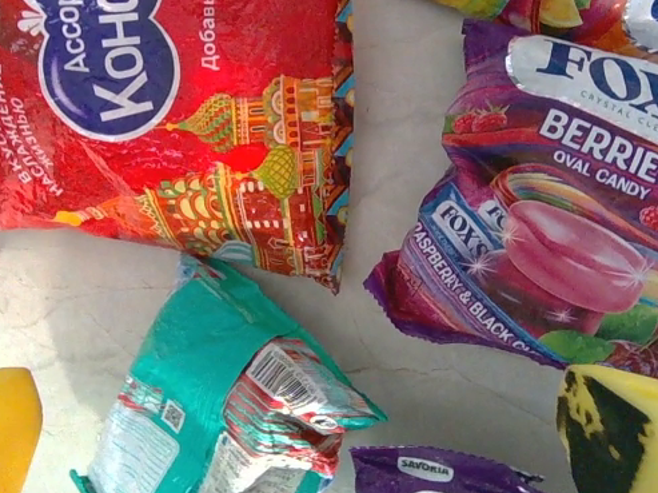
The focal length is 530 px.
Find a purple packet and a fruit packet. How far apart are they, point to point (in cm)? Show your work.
Purple packet: pixel (403, 481), depth ≈ 22.4 cm
Fruit packet: pixel (566, 242), depth ≈ 19.3 cm
Offset in the image plane ≈ 11.8 cm
Depth offset = 22.4 - 19.3 = 3.1 cm
Total distance = √(offset in the image plane² + depth offset²) = √(11.8² + 3.1²) = 12.2 cm
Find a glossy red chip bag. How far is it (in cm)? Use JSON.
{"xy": [154, 84], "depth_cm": 22.8}
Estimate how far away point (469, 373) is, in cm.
24.2
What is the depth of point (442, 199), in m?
0.20
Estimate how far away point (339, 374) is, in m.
0.23
